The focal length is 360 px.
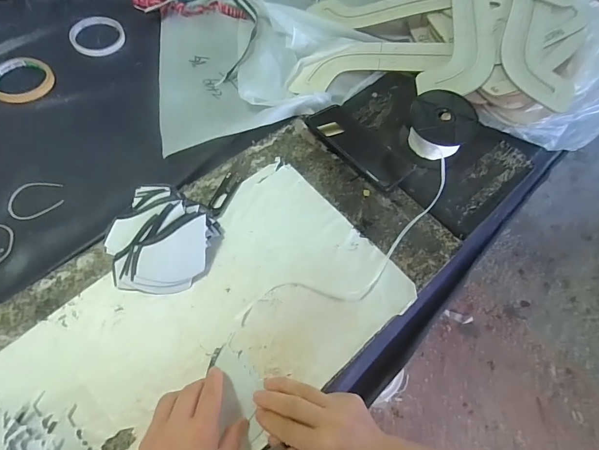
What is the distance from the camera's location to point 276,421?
349 millimetres

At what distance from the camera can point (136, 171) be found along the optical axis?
51.3 centimetres

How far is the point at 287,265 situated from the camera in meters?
0.445

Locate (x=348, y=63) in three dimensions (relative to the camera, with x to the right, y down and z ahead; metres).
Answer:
(0.082, -0.269, 0.601)

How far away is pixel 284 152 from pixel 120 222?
231 mm

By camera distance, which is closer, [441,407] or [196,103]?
[196,103]

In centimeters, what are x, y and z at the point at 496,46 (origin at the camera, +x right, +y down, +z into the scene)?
(31.8, -28.6, 57.1)

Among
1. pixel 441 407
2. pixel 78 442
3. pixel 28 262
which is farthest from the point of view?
pixel 441 407

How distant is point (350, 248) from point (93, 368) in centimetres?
31.3

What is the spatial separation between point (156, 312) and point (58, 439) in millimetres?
137

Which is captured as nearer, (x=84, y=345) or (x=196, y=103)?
(x=84, y=345)

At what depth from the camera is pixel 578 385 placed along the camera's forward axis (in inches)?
45.80

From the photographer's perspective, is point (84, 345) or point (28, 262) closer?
point (84, 345)

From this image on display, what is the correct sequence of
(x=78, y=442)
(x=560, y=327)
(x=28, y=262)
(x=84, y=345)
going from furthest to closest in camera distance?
(x=560, y=327)
(x=28, y=262)
(x=84, y=345)
(x=78, y=442)

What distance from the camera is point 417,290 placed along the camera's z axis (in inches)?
17.50

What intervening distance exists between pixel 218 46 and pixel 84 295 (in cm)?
45.7

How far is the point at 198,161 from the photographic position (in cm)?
52.2

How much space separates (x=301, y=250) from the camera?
17.83 inches

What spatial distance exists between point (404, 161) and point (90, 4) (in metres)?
0.624

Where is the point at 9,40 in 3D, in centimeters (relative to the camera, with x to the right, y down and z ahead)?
(-47.8, -30.4, 62.3)

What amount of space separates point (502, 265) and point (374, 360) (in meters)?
1.024

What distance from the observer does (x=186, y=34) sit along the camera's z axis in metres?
0.652

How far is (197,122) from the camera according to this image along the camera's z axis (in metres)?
0.553
